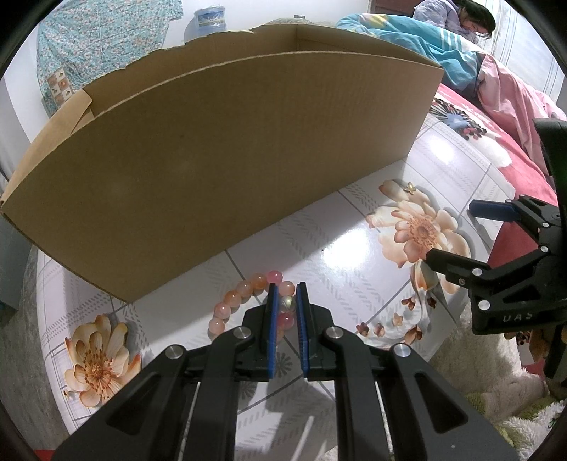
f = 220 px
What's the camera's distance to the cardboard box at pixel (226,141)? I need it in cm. 7.6 cm.
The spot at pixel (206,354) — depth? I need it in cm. 7.1 cm.
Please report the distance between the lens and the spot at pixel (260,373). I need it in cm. 6.4 cm.
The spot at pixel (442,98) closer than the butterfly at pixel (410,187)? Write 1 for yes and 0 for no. 0
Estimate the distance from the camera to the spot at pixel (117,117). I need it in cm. 4.2 cm.
